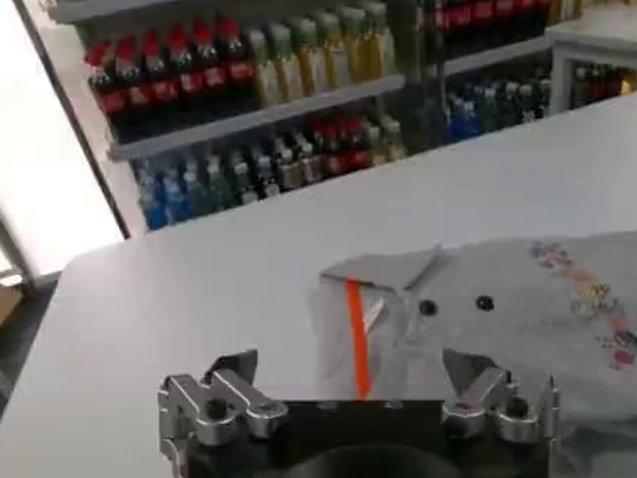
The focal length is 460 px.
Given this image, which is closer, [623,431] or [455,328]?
[623,431]

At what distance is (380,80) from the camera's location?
4.512ft

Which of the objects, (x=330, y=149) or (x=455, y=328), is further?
(x=330, y=149)

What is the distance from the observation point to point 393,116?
61.54 inches

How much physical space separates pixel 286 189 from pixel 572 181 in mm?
1024

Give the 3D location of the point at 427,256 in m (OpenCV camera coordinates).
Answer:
(0.098, 0.016, 0.408)

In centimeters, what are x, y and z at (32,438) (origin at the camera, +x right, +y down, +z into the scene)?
(-22.5, 15.7, 35.6)

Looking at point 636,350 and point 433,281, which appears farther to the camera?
point 433,281

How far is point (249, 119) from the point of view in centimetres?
132.1

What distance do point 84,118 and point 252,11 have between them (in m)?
0.650

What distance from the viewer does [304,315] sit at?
16.60 inches

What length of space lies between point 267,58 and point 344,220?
89.8cm

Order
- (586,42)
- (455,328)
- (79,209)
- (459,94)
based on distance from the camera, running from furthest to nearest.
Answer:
(79,209) > (459,94) > (586,42) > (455,328)

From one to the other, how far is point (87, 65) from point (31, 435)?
1228 millimetres

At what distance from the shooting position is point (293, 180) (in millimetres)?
1442

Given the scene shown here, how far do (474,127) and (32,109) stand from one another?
1636 millimetres

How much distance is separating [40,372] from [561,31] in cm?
140.1

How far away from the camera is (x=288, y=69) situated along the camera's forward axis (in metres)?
1.311

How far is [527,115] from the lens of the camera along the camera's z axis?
5.121ft

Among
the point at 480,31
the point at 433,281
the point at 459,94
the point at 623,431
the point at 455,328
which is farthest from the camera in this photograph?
the point at 459,94

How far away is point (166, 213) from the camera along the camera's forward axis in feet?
4.601

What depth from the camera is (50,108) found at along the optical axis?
1.764 m

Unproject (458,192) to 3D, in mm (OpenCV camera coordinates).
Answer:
(173, -57, 565)
